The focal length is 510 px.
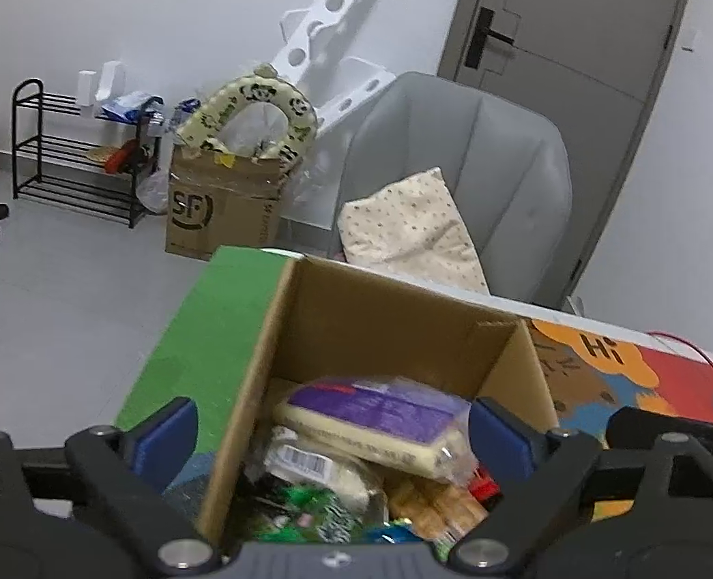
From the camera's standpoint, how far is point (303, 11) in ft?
5.174

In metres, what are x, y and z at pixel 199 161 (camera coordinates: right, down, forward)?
(-0.515, -0.421, 1.587)

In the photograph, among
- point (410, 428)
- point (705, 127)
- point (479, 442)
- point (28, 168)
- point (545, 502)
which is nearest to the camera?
point (545, 502)

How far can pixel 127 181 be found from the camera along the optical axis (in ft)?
6.120

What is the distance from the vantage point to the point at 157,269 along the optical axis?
170.8cm

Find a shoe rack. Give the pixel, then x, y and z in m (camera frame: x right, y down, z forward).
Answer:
(80, 149), at (-1.169, -0.595, 1.877)

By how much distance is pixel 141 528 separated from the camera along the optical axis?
63 millimetres

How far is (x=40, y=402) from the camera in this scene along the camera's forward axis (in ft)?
3.613

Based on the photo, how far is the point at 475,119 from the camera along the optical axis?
1.029 metres

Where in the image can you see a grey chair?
[463, 170]

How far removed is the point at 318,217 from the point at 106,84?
1.005 meters

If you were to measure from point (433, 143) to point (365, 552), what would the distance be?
3.400 feet

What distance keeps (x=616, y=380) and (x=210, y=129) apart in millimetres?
1408

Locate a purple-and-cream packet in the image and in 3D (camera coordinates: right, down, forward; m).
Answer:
(380, 422), at (0.013, 0.069, 0.260)

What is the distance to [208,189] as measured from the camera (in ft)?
5.401

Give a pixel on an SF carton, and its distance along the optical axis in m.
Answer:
[217,210], 1.691 m

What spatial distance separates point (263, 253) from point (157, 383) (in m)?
0.223

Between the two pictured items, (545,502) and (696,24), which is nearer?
(545,502)

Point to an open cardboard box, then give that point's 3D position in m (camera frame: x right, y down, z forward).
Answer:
(394, 327), at (0.025, 0.024, 0.331)

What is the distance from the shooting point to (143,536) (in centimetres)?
6.1

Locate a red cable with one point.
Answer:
(709, 360)

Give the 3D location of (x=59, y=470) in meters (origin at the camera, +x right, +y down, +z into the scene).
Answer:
(-0.057, 0.036, 0.082)

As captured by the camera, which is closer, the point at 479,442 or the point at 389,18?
the point at 479,442
